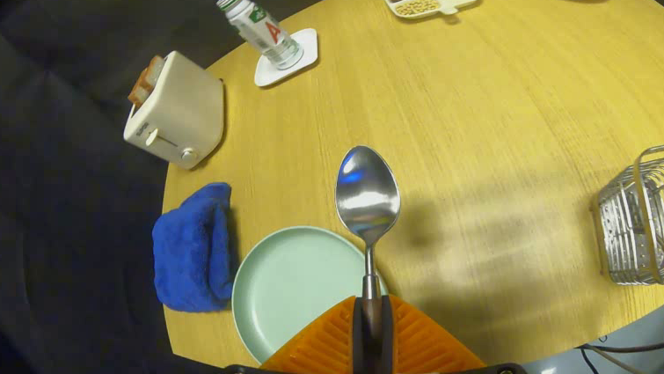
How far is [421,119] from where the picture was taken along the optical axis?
31.0 cm

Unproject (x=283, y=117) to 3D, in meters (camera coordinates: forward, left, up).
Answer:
(0.441, 0.079, 0.125)

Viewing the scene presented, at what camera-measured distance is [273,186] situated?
1.287 ft

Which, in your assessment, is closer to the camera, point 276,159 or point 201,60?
point 276,159

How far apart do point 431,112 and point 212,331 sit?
45.8 centimetres

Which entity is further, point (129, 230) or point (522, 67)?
point (129, 230)

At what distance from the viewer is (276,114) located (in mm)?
454

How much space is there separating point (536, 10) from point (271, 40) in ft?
1.436

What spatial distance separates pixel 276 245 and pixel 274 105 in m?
0.281

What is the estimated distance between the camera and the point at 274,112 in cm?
45.9

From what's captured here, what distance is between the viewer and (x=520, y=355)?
0.170m

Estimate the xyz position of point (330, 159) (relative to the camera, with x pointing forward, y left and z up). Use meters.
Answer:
(0.357, 0.003, 0.039)

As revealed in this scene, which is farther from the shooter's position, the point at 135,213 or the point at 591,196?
the point at 135,213

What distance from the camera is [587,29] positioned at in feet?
0.724

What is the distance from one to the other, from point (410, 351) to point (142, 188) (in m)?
0.900

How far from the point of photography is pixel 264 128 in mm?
456

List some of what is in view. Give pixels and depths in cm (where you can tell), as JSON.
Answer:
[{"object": "spoon", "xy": [368, 199], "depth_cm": 15.2}, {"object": "wire cutlery holder", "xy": [658, 211]}]

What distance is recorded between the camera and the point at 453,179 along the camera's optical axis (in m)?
0.266
